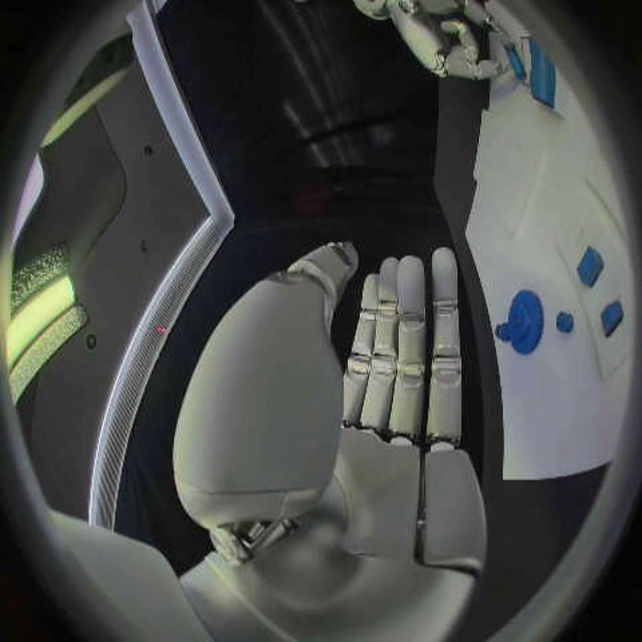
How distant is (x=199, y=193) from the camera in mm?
1209

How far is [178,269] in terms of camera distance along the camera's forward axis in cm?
113.3

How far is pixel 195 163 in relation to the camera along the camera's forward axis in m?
1.103

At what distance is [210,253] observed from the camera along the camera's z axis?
4.481 ft

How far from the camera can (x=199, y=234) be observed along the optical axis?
127.1cm

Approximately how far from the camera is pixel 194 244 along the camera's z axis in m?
1.229

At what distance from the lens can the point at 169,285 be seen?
1075 mm

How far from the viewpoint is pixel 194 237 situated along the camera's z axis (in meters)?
1.252

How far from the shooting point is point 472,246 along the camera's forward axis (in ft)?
0.934

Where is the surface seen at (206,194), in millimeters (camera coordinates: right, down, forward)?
(-1034, -901, 1262)
